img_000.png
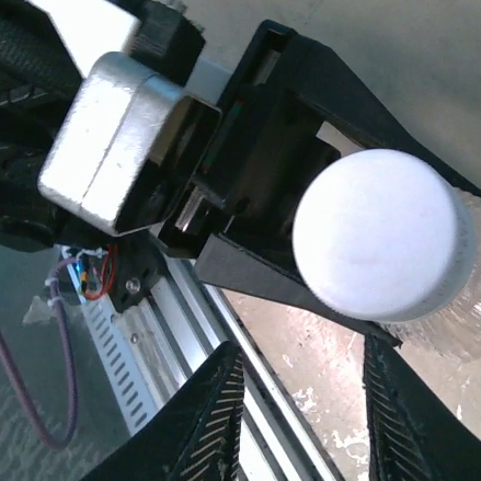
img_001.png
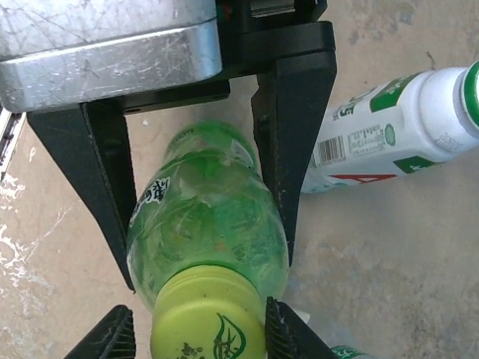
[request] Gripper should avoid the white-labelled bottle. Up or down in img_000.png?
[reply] Down.
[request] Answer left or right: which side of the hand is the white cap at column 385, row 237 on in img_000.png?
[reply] Right.
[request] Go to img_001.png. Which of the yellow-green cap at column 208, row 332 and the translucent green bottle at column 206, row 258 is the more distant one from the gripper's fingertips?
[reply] The translucent green bottle.
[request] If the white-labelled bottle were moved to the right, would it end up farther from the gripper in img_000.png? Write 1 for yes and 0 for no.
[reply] 1
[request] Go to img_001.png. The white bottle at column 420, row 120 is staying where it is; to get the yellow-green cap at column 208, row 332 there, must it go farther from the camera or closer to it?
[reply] Farther.
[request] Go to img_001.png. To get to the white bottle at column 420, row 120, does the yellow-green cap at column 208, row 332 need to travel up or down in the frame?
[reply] Up.
